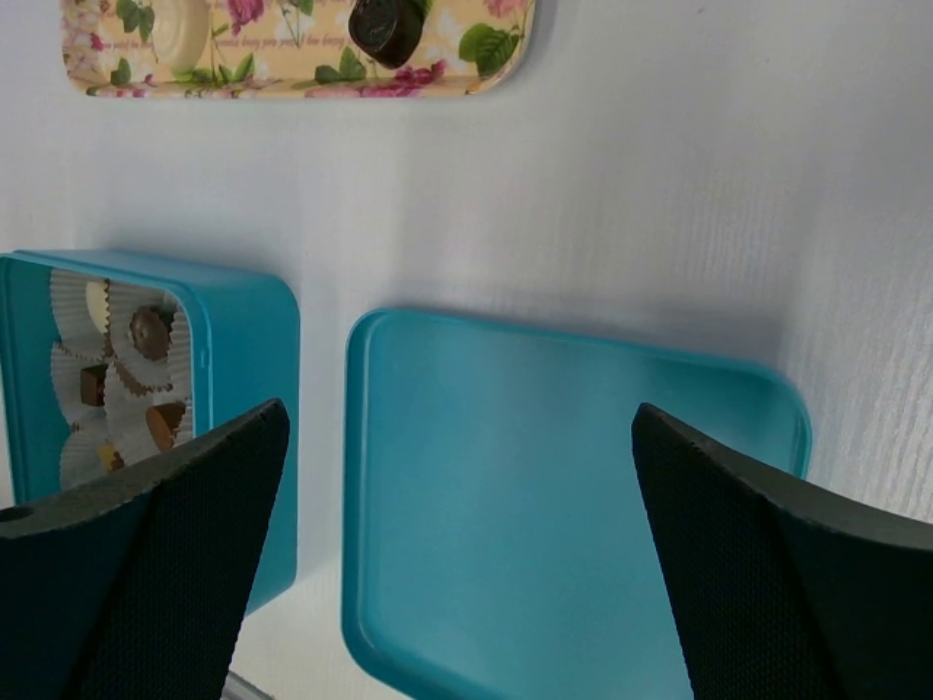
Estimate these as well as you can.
Taken left-right from the claw, the floral tray near (267, 47) is located 9.3 cm left.
The floral tray near (267, 47) sits 26.6 cm from the camera.
